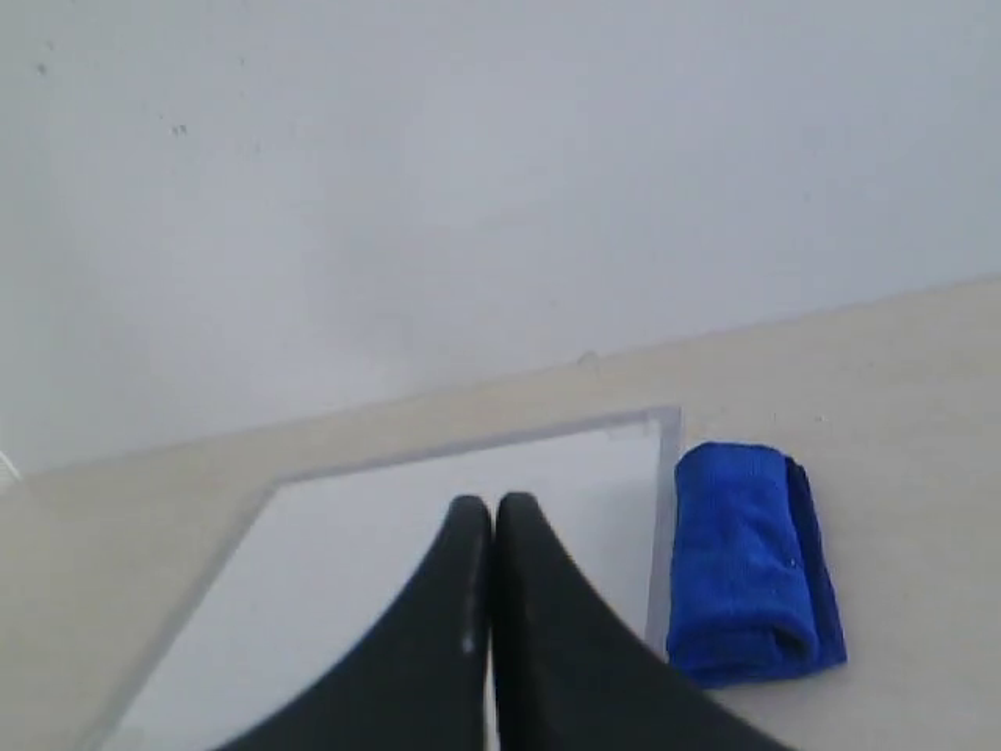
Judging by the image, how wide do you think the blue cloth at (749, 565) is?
8.1 cm
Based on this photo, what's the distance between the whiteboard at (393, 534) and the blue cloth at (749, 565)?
29.9 cm
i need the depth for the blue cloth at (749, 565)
40.6 cm
